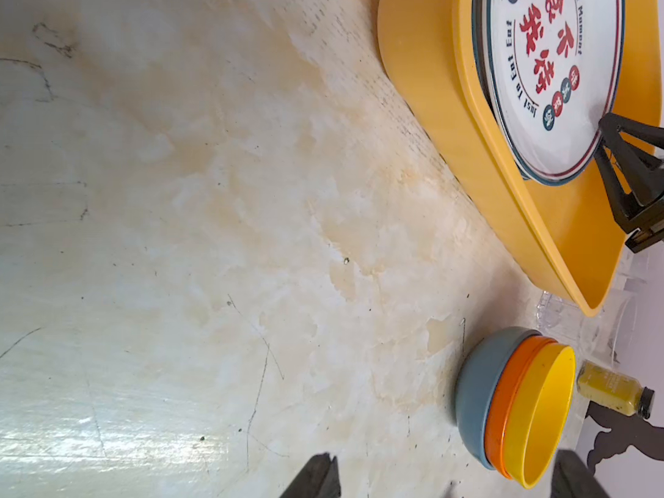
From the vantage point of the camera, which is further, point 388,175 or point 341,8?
point 388,175

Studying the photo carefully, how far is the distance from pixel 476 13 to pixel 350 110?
81mm

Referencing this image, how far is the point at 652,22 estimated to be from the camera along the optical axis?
1.007ft

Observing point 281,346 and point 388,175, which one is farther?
point 388,175

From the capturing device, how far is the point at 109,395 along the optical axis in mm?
182

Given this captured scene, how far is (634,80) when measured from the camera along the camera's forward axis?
1.180 feet

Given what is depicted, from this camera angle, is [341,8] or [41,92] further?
[341,8]

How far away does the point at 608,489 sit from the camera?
2.146 feet

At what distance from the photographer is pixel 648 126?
0.276 m

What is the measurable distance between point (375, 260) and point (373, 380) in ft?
0.254

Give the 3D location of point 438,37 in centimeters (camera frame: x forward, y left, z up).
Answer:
(16.6, -4.5, 8.3)

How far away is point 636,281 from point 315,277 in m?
0.801

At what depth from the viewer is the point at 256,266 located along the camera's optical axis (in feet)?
0.676

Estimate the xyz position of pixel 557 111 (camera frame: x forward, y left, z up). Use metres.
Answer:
(0.294, -0.180, 0.104)

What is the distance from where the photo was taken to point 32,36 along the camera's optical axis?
14.7cm

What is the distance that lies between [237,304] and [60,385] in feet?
0.207

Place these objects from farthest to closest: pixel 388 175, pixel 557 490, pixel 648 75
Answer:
pixel 648 75
pixel 388 175
pixel 557 490

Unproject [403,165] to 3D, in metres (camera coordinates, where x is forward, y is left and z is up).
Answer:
(0.251, -0.046, 0.049)

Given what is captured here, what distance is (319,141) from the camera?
8.36 inches

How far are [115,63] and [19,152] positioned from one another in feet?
0.126

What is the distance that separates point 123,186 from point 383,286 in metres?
0.146

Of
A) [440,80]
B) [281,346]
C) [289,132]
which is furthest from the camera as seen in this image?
[281,346]

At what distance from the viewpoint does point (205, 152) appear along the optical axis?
0.599 feet
